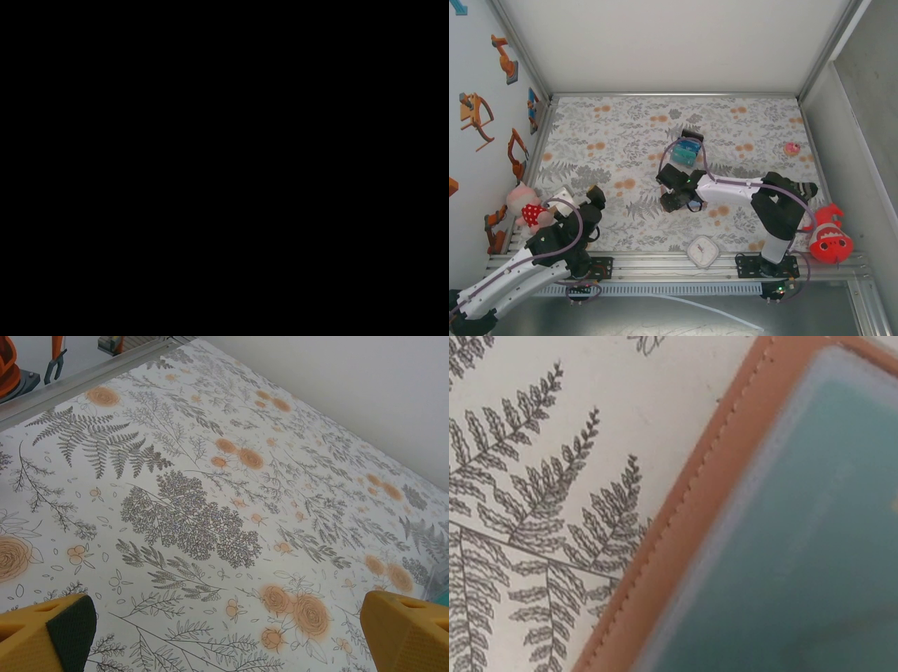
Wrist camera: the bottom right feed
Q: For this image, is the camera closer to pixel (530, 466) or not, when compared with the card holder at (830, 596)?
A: No
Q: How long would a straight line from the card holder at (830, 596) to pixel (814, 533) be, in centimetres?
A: 1.3
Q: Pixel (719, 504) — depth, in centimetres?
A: 11.4
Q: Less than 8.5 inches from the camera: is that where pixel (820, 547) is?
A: Yes
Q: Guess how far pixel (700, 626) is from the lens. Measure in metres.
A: 0.107
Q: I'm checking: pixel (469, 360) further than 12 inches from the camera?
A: No
